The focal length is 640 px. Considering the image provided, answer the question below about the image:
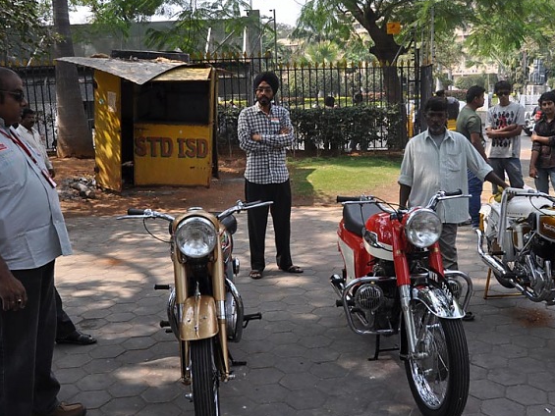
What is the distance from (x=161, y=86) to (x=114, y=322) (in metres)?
7.19

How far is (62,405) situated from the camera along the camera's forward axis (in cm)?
353

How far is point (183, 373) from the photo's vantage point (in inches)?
127

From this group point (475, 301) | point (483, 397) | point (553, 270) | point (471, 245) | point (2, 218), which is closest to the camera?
point (2, 218)

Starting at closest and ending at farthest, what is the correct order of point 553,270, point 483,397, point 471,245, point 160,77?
point 483,397 < point 553,270 < point 471,245 < point 160,77

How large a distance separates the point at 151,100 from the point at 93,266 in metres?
5.62

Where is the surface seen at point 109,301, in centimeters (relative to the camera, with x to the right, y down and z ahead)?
(-144, 81, 554)

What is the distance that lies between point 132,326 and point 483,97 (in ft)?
15.7

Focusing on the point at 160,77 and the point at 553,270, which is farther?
the point at 160,77

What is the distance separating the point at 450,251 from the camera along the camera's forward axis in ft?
15.8

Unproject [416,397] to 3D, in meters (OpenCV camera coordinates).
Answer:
(0.77, 1.04, 3.43)

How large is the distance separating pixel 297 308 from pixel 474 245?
273 centimetres

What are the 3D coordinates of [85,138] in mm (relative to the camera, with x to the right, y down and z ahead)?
(-4099, -1482, 13906)

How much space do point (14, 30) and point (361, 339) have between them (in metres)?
7.81

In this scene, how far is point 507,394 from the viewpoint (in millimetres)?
3635

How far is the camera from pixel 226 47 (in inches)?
628

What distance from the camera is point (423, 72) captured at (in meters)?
14.2

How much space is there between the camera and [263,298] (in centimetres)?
550

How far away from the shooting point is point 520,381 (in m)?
3.80

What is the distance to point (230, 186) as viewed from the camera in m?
11.3

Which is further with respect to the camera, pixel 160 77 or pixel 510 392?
pixel 160 77

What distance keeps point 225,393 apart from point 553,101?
5.10 metres

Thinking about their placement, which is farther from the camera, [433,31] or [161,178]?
[433,31]
